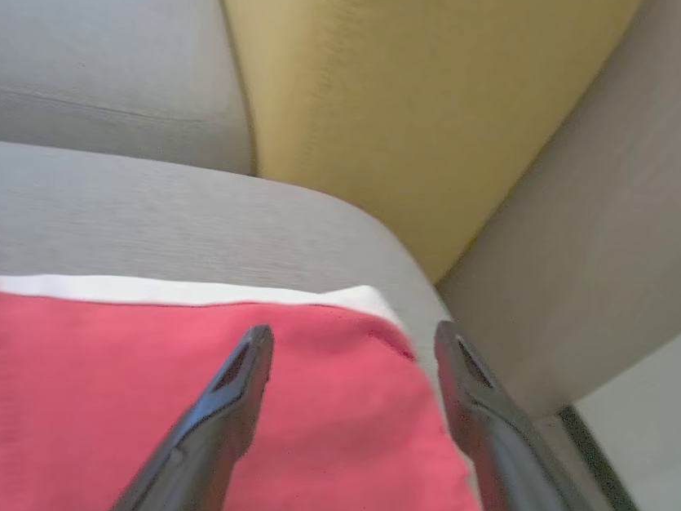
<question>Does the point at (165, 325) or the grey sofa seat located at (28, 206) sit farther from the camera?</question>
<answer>The grey sofa seat located at (28, 206).</answer>
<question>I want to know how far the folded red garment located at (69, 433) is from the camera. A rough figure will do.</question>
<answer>About 139 millimeters.</answer>
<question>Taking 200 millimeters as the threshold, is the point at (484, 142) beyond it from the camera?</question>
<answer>Yes.</answer>
